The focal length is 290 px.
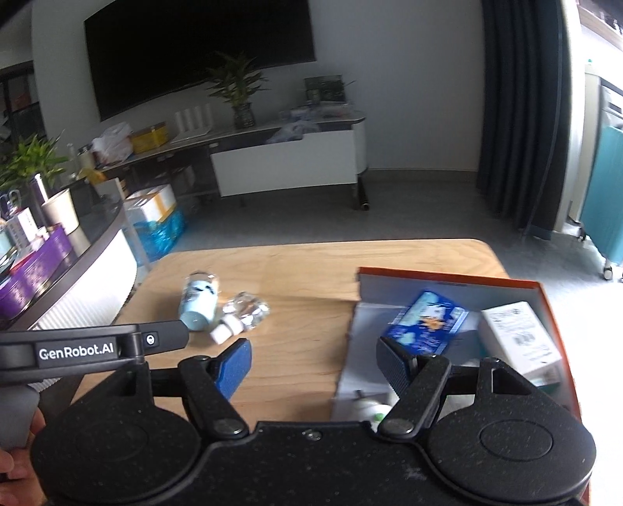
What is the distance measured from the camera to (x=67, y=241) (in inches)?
17.66

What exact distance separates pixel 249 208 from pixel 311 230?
17.50 inches

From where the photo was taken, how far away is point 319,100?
1.26 metres

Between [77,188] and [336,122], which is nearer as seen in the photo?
[77,188]

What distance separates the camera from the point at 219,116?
1.34 meters

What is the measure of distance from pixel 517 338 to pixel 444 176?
1.54 meters

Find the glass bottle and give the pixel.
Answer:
(243, 311)

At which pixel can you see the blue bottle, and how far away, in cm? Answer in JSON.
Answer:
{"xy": [197, 299], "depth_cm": 32.6}

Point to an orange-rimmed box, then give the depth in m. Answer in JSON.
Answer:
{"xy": [448, 279], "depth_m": 0.301}

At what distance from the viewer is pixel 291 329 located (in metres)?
0.33

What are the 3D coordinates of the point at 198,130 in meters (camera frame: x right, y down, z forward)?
(-0.630, -0.786, 1.350)

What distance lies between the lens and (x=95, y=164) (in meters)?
1.29

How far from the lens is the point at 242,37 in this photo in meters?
1.03

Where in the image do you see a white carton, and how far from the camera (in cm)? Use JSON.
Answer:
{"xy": [520, 337], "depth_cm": 20.6}

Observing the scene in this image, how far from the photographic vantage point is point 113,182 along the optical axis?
1184 mm

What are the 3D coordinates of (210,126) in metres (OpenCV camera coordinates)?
(-0.555, -0.795, 1.345)

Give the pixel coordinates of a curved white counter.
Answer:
[81, 283]

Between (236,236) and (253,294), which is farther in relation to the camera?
(236,236)

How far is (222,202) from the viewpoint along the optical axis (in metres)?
1.59

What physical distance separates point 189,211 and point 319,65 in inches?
41.09

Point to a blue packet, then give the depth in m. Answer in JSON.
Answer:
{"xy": [426, 323], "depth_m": 0.267}

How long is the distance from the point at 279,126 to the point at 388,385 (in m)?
1.15

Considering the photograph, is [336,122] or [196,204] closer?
[336,122]
